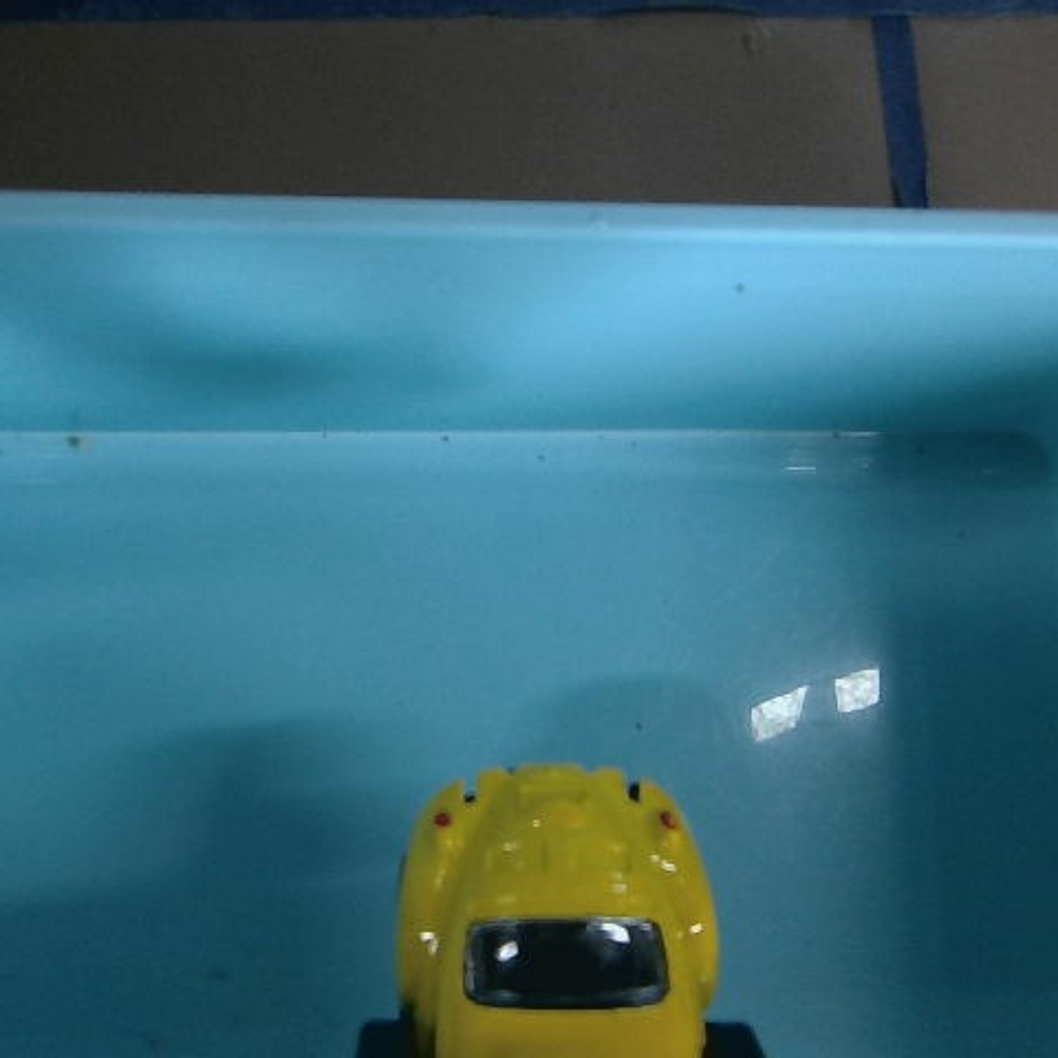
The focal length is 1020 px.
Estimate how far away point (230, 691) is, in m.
0.221
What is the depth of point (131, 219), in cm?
12.9
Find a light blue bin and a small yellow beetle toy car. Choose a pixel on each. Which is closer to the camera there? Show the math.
Light blue bin: pixel (201, 527), depth ≈ 22.5 cm
Small yellow beetle toy car: pixel (558, 924), depth ≈ 13.5 cm
Comparison: 13.5 < 22.5
Closer to the camera: small yellow beetle toy car
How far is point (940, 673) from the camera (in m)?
0.236
